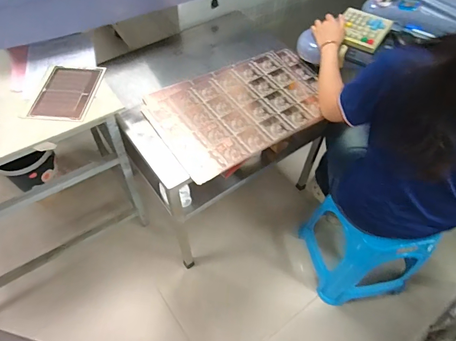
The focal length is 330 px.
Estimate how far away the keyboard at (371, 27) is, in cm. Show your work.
Edge pixels: (342, 14), (390, 29)
True span ≈ 16.4 cm
Span in pixels = √((390 - 342)² + (29 - 14)²) = 50 px
Depth = focal length · true span / span in pixels = 330 · 16.4 / 50 = 108.2 cm
